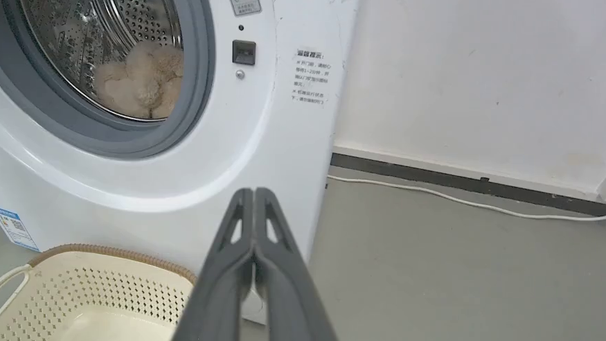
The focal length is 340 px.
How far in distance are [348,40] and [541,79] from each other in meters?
0.68

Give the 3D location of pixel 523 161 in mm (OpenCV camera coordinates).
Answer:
(518, -20, 896)

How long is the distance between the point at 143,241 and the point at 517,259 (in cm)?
77.7

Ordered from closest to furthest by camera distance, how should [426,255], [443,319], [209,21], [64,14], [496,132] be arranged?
[209,21]
[64,14]
[443,319]
[426,255]
[496,132]

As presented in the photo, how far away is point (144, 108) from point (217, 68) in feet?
1.02

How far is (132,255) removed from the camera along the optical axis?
504mm

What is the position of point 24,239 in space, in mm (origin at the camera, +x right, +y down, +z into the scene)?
(-551, 137, 587)

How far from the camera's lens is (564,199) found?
3.014ft

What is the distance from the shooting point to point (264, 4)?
0.29 meters

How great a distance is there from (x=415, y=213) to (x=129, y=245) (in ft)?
2.19

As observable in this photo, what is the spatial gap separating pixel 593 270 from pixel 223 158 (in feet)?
2.80

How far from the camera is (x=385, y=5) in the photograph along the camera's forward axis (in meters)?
0.75

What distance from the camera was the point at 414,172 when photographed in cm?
95.7

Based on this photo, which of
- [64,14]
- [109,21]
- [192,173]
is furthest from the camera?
[109,21]

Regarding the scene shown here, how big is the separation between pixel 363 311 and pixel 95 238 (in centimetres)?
50.2

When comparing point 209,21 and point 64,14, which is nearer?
point 209,21

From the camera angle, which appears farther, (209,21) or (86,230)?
(86,230)

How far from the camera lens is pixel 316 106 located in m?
0.32

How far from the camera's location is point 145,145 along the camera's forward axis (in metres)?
0.41

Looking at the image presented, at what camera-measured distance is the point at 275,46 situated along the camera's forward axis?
30.3 centimetres

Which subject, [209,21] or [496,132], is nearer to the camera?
[209,21]

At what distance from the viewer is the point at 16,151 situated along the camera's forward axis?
45.1 centimetres

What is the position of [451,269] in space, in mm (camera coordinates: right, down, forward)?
(307, 207, 766)
